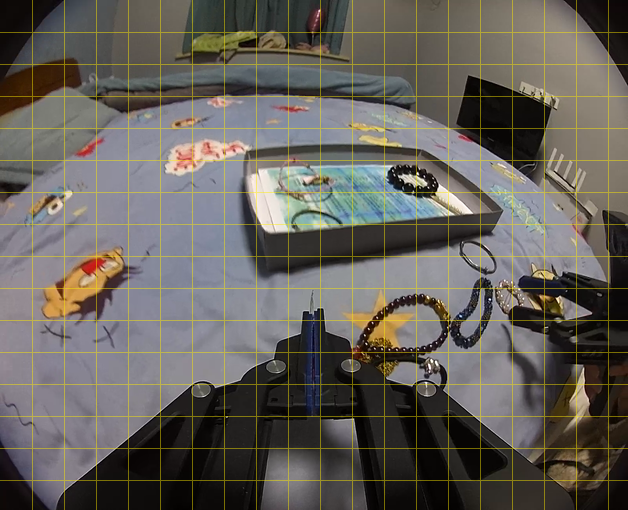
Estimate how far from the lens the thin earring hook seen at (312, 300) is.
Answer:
16.4cm
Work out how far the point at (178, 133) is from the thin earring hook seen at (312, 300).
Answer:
52.8cm
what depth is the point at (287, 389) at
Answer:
7.3cm
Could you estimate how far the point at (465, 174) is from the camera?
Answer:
40.6cm
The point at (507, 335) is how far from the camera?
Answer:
15.5cm
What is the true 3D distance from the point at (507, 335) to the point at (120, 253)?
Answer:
36.9cm
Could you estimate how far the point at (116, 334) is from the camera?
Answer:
11.8cm
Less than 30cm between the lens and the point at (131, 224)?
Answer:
yes
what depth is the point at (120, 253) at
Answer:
18.0cm
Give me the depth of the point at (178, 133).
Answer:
44.4cm
